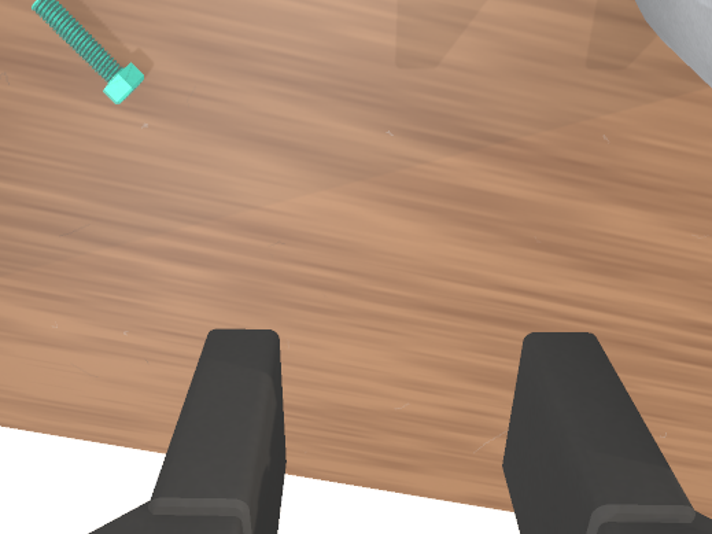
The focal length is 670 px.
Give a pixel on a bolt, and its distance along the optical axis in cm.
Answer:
(88, 48), 13.2 cm

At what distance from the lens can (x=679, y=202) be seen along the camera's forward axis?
0.504 feet

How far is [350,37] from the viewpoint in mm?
137

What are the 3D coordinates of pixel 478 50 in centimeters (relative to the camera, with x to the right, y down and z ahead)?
(2.5, -4.4, 13.8)

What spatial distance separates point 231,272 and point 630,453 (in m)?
0.118

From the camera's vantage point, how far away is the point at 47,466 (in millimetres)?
194

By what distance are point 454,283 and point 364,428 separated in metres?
0.052

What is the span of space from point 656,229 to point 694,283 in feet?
0.062

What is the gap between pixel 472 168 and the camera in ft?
0.492

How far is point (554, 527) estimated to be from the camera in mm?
64

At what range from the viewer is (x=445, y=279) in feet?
0.535

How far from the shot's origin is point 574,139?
0.147 metres

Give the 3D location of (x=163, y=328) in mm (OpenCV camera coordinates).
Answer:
(-50, 16, 170)

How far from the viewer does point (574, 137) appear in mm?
147
